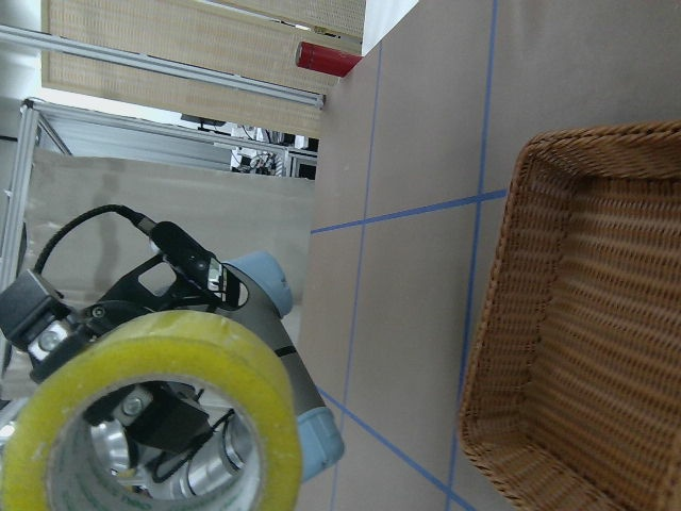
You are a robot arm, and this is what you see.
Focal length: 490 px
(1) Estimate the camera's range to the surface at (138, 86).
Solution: 171.8 cm
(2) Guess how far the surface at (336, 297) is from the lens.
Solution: 117.0 cm
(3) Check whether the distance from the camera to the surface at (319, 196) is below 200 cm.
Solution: yes
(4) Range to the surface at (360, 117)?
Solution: 114.8 cm
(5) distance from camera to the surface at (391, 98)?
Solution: 98.9 cm
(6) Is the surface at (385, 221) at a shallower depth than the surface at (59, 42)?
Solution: yes
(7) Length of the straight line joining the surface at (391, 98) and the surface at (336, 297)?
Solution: 46.8 cm
